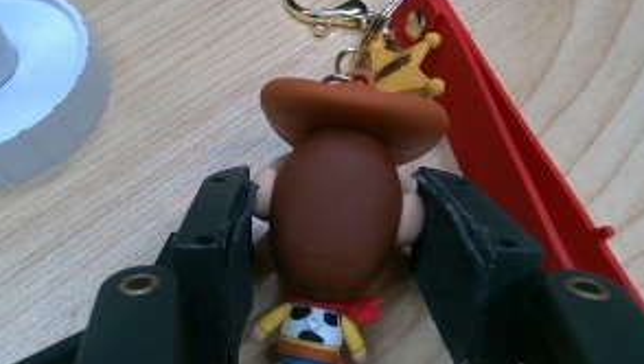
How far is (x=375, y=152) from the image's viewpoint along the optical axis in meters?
0.083

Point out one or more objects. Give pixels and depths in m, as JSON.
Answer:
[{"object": "gold clasp", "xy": [325, 1], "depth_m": 0.152}]

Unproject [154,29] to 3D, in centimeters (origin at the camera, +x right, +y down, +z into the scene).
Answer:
(-5.1, -4.7, 14.1)

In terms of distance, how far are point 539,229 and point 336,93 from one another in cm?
5.0

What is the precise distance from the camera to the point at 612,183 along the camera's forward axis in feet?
0.413

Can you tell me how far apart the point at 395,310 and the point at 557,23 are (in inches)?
4.24

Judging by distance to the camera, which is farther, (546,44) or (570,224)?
(546,44)

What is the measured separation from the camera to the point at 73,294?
10.2 centimetres

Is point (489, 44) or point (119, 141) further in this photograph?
point (489, 44)

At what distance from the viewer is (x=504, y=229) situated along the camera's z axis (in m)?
0.074

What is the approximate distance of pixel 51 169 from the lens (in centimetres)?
11.6

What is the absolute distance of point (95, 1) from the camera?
0.479ft

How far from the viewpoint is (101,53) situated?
0.132 meters

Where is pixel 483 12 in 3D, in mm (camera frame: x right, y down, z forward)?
(50, -54, 154)

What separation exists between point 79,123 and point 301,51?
0.065 metres

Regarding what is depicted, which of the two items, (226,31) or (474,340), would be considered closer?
(474,340)

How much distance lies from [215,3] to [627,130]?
0.125 meters

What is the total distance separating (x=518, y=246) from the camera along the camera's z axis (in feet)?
0.229
